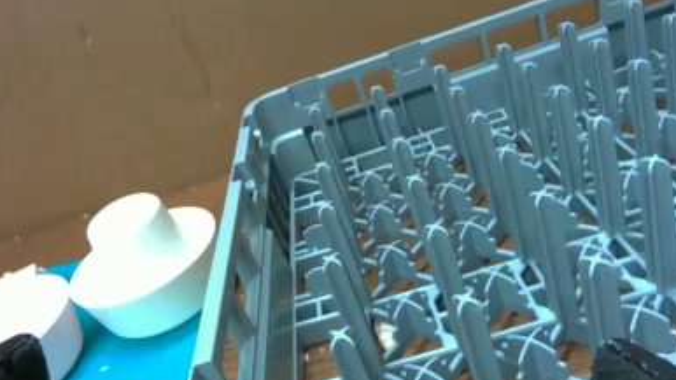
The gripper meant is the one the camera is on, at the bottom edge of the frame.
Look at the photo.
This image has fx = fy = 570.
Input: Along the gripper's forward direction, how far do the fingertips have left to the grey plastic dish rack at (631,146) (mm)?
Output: 309 millimeters
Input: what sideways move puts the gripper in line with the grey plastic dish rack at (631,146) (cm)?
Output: Right 22.7 centimeters
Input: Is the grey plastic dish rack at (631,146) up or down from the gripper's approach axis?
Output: Down
